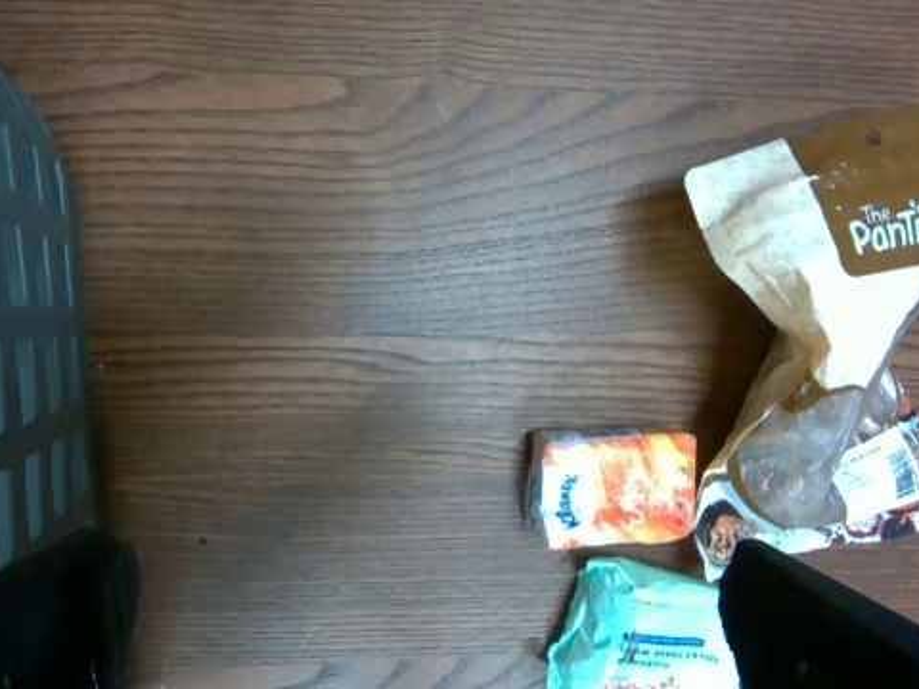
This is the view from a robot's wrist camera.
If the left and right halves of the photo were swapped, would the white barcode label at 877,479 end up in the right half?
No.
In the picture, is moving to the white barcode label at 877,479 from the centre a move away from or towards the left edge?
Away from.
